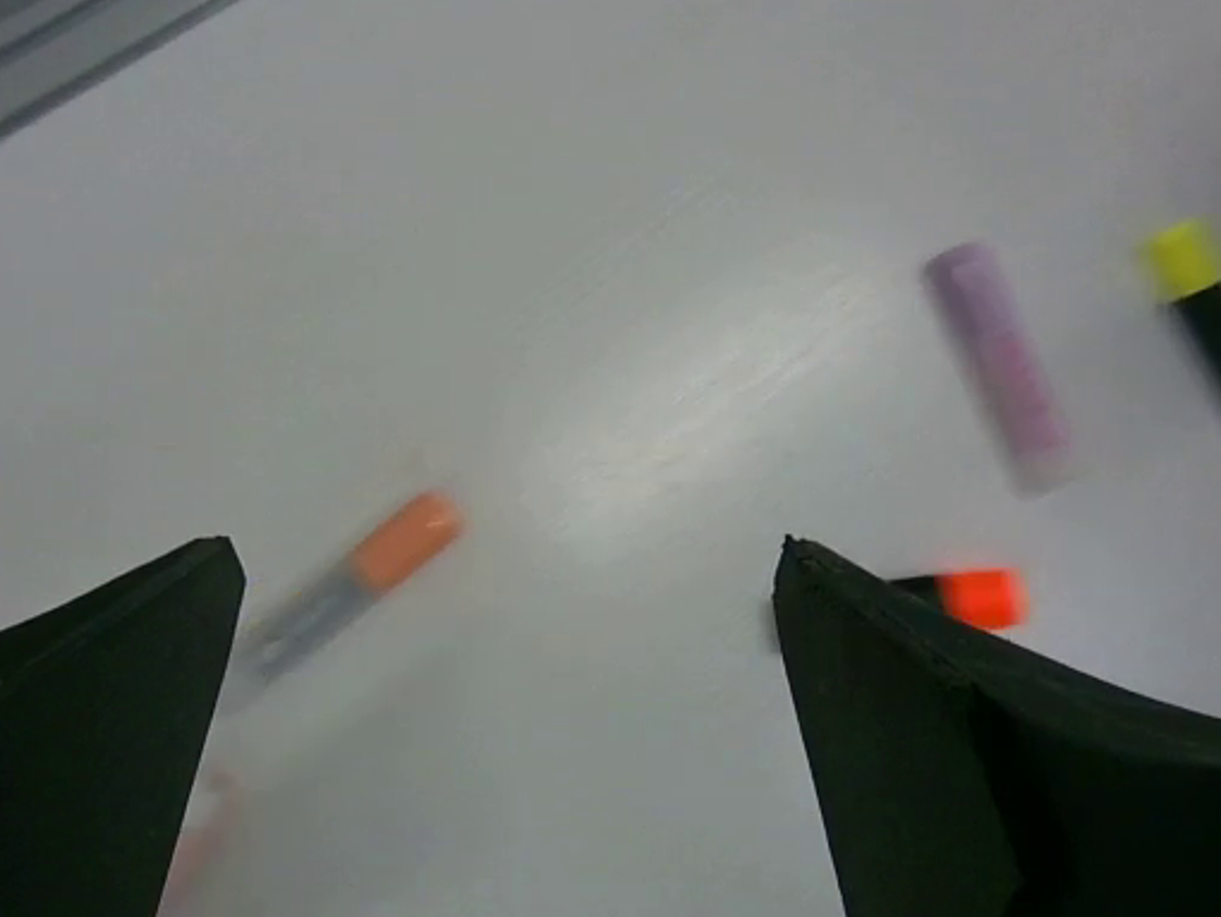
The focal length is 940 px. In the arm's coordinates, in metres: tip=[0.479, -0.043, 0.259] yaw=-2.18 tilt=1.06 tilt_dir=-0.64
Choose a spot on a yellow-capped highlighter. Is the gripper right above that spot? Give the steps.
Yellow-capped highlighter: pixel (1193, 274)
Where the gripper would land: (494, 599)
Error right in the picture ≈ 0.330 m
Error up in the picture ≈ 0.149 m
Picture right, in the arm's axes = (cos(yaw), sin(yaw)) = (cos(-2.18), sin(-2.18)) = (-0.572, -0.820)
Picture up, in the arm's axes = (-sin(yaw), cos(yaw)) = (0.820, -0.572)
Move = error right · picture right + error up · picture up = 0.330 · (-0.572, -0.820) + 0.149 · (0.820, -0.572) = (-0.067, -0.356) m
Target = tip + move = (0.479, -0.043) + (-0.067, -0.356) = (0.412, -0.399) m
Distance to move = √((-0.067)² + (-0.356)²) = 0.362 m
Lined up (within 0.02 m)? 0.362 ≥ 0.02, so no
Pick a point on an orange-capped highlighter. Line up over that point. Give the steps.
Orange-capped highlighter: pixel (987, 599)
Where the gripper would land: (494, 599)
Error right in the picture ≈ 0.209 m
Error up in the picture ≈ -0.003 m
Picture right, in the arm's axes = (cos(yaw), sin(yaw)) = (cos(-2.18), sin(-2.18)) = (-0.572, -0.820)
Picture up, in the arm's axes = (-sin(yaw), cos(yaw)) = (0.820, -0.572)
Move = error right · picture right + error up · picture up = 0.209 · (-0.572, -0.820) + (-0.003) · (0.820, -0.572) = (-0.122, -0.170) m
Target = tip + move = (0.479, -0.043) + (-0.122, -0.170) = (0.357, -0.213) m
Distance to move = √((-0.122)² + (-0.170)²) = 0.209 m
Already lined up (within 0.02 m)? 0.209 ≥ 0.02, so no
